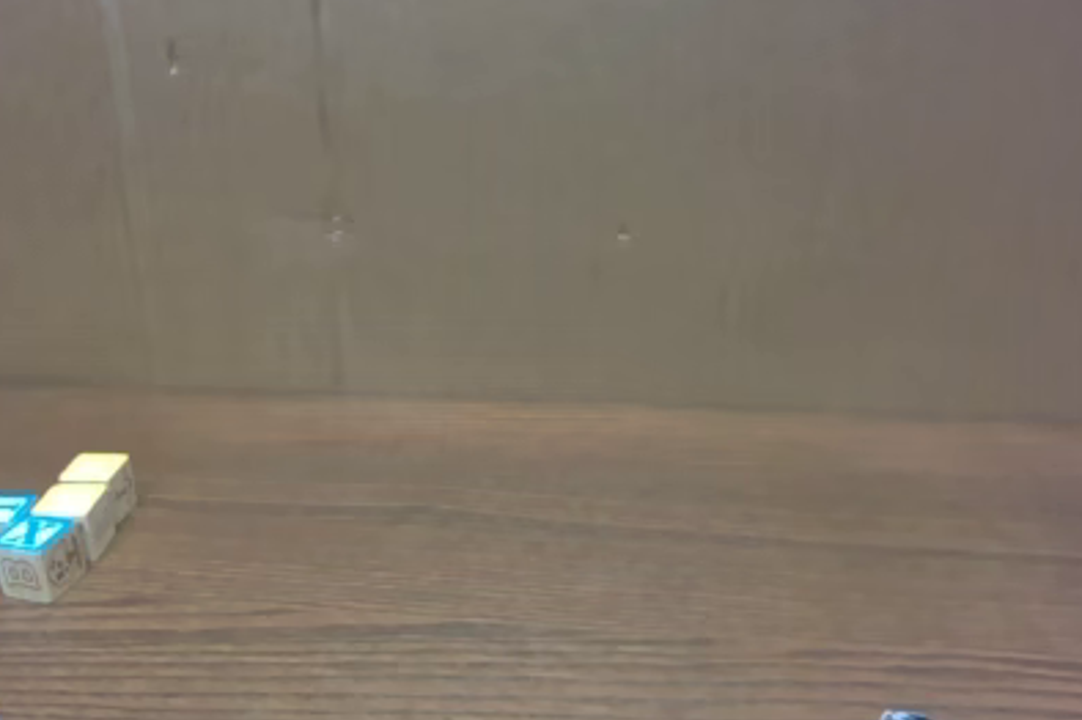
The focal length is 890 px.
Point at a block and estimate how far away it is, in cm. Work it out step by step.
Position in the image: (37, 550)
Endpoints: (39, 518), (39, 600)
Size in the image = 600 - 518 = 82 px
Physical size ≈ 4.0 cm
Depth = focal length × physical size / size in the image = 890 × 4.0 / 82 = 43.4 cm
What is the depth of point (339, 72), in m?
0.557
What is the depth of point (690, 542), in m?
0.468
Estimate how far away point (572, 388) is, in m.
0.626
